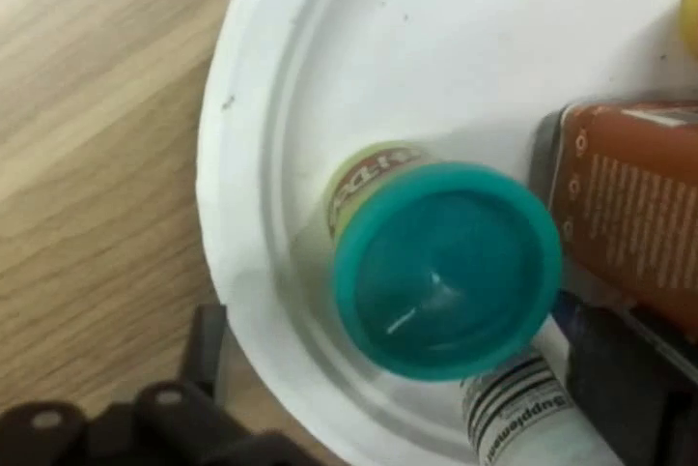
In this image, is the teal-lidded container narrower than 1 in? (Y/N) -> N
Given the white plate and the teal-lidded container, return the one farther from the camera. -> white plate
